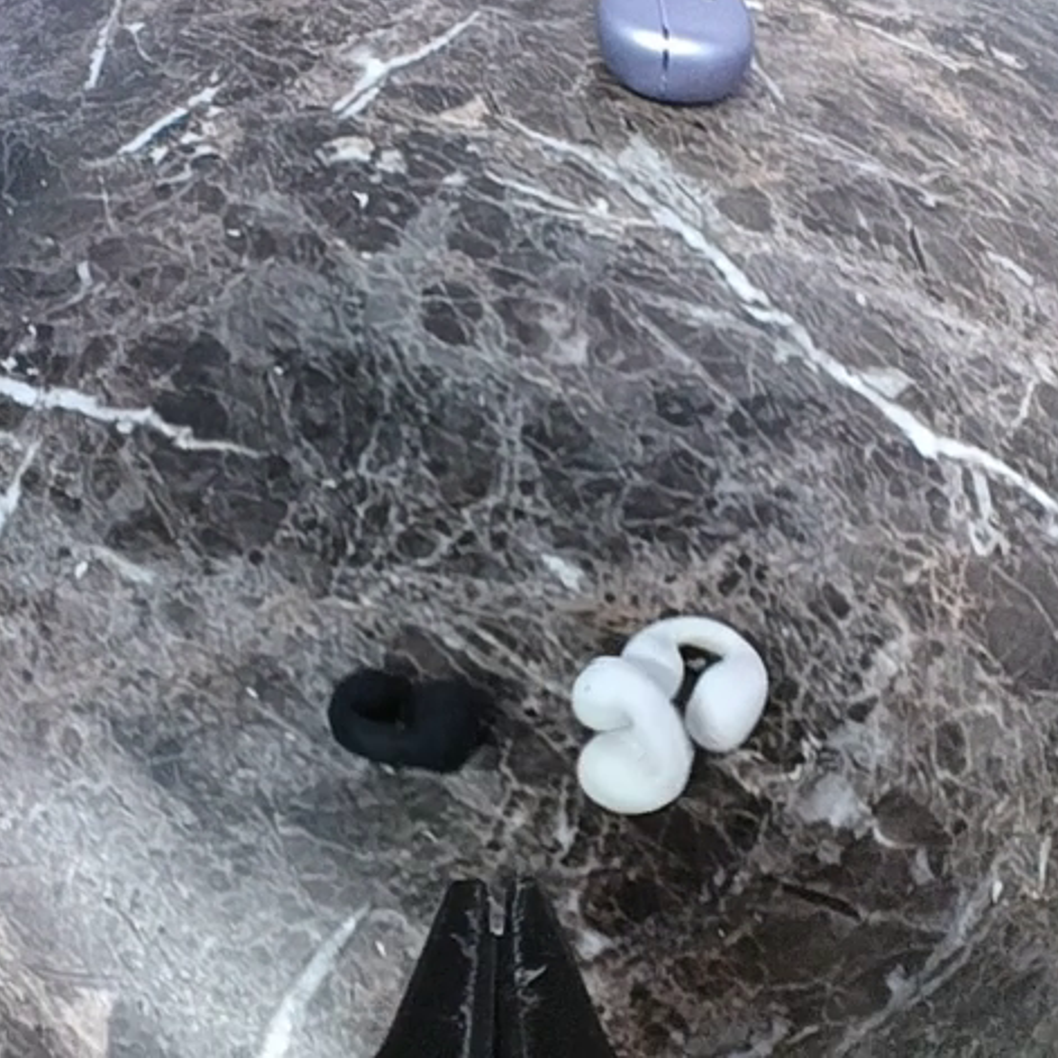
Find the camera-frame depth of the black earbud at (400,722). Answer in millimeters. 133 millimeters.
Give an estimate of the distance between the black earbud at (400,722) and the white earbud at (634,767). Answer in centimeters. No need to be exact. 4 centimeters.
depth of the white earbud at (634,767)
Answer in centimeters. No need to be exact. 12 centimeters.
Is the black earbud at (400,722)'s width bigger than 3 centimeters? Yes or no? No.
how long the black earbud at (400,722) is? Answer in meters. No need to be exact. 0.03 meters.
